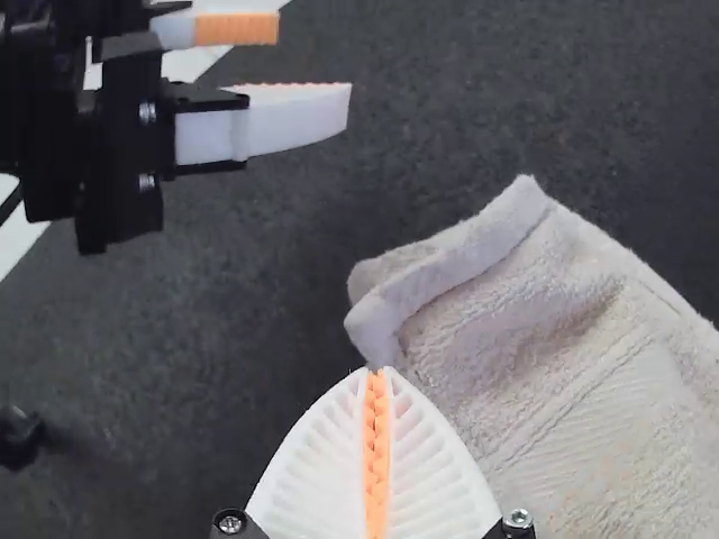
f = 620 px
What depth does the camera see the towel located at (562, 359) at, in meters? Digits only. 0.184
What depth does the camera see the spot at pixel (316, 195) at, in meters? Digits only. 0.291
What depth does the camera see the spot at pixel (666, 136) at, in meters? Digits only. 0.237
